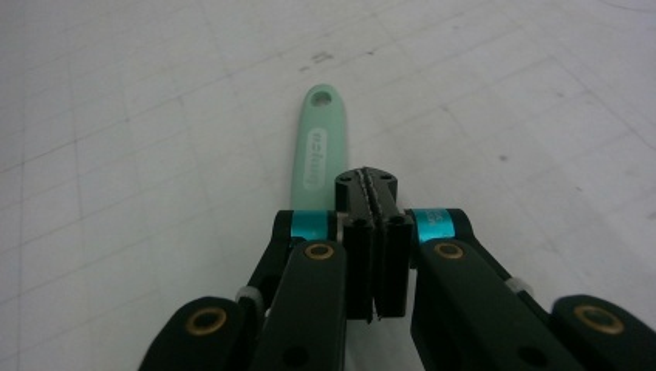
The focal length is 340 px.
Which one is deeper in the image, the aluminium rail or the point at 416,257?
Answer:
not in view
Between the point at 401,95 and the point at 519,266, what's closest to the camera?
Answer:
the point at 519,266
